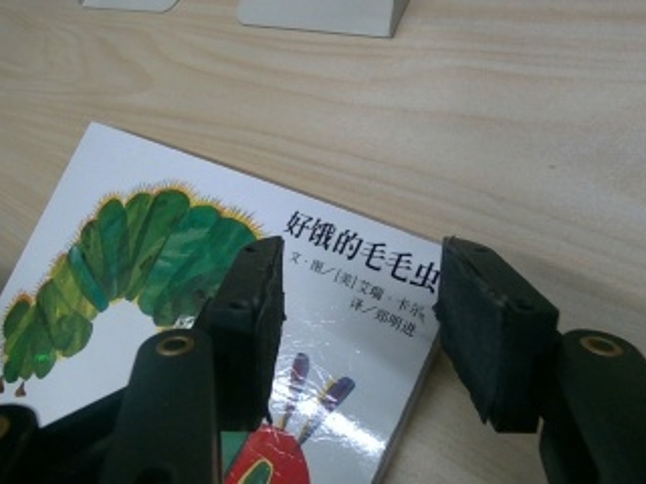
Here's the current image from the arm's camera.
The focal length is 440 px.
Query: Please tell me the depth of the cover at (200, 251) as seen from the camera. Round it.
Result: 6 inches
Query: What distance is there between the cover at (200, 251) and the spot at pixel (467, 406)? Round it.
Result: 4 inches
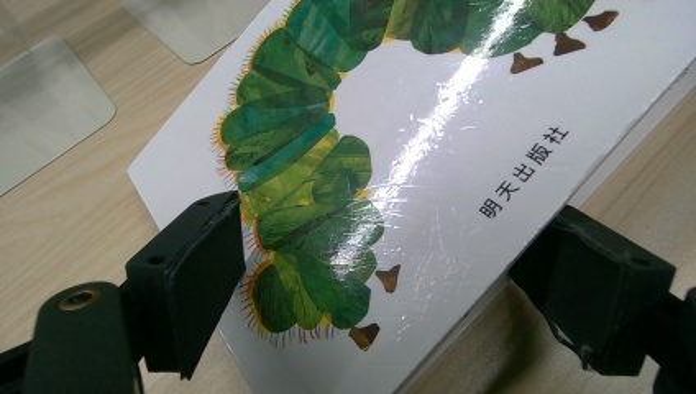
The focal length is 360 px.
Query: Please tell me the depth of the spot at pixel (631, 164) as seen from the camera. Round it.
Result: 5 inches
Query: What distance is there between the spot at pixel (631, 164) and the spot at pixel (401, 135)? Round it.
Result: 3 inches
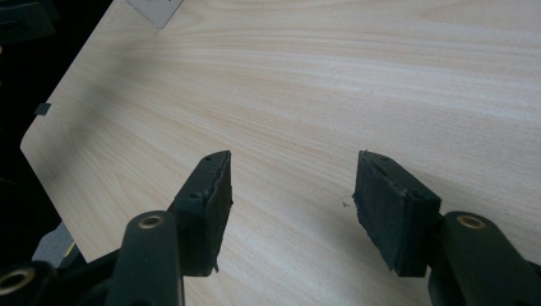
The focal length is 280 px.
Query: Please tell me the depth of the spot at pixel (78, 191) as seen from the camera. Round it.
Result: 11 inches
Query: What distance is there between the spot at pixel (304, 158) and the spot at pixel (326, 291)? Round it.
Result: 3 inches
